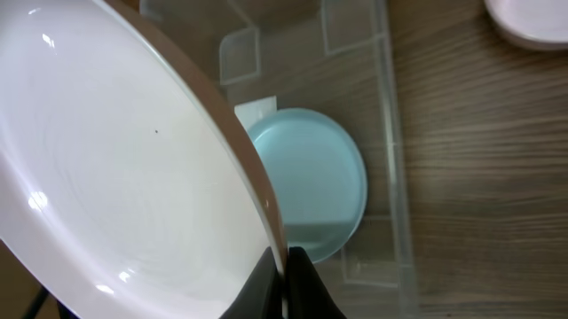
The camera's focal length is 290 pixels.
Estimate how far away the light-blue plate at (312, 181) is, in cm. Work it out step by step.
True size ≈ 17.0 cm
Edge pixels: (292, 110), (341, 247)
Size in the image = √((341 - 292)² + (247 - 110)²) = 145 px
Depth = focal length × true size / size in the image = 290 × 17.0 / 145 = 34.0 cm
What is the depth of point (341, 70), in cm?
36.0
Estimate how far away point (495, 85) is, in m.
0.281
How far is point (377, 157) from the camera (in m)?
0.332
